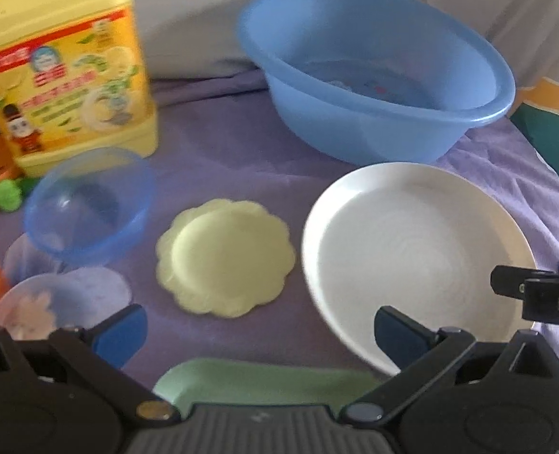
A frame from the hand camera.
Q: What depth does the camera see pixel <383, 36> at in inches?
A: 15.1 inches.
Q: Pixel <234, 369> is how far from pixel <250, 175> in inches?
A: roughly 6.5 inches
Q: camera to pixel <234, 369> distance pls
(Unit: inches)
A: Maybe 7.6 inches.
Q: What's the z-distance of pixel <294, 361> from the camera in inches?
A: Depth: 8.1 inches.
Q: Is pixel <250, 175> nearer than 24 inches to the camera or not? Return a boolean.
A: True
Q: Find the distance between pixel <492, 221> and the camera. (Unit: inches)
A: Pixel <492, 221> sits about 10.6 inches away.
Q: Depth reading at pixel <367, 162> in inches?
A: Roughly 11.9 inches from the viewpoint.
Q: Estimate the camera's range to pixel <123, 136>. (Unit: inches)
A: The camera is 11.1 inches from pixel <123, 136>.
